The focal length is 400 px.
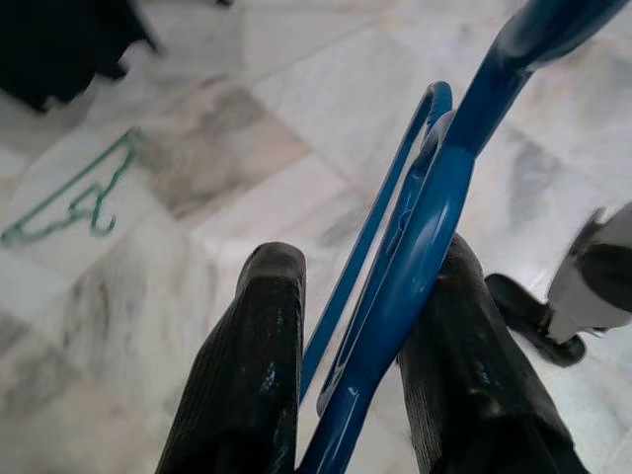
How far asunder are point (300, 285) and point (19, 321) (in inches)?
37.97

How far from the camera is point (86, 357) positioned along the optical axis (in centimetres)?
76.6

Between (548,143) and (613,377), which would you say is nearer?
(613,377)

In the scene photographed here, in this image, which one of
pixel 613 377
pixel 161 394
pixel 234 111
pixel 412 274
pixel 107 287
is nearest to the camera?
pixel 412 274

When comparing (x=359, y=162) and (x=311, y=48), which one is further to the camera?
(x=311, y=48)

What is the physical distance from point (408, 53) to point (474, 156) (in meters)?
0.911

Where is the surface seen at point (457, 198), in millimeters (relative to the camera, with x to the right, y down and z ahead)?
(24, -7, 70)

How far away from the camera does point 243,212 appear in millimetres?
810

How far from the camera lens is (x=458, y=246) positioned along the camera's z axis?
8.0 centimetres

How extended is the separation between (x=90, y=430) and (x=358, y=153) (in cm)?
73.7

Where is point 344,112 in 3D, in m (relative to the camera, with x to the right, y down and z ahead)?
(0.049, -0.269, 0.851)

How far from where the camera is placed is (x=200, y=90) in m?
0.900

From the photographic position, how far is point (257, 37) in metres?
0.926

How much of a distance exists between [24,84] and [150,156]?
0.277 m

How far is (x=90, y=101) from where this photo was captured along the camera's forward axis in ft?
3.026

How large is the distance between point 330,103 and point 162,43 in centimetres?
44.3

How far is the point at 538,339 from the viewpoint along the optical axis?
2.126 ft

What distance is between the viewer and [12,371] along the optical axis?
0.786 m

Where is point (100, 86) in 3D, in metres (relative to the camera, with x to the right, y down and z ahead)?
(-0.518, -0.357, 0.931)

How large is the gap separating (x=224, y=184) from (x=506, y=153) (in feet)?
1.876

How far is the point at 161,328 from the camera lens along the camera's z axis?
2.484ft

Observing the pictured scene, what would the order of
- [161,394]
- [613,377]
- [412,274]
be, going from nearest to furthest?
[412,274]
[613,377]
[161,394]

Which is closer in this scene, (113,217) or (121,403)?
(121,403)
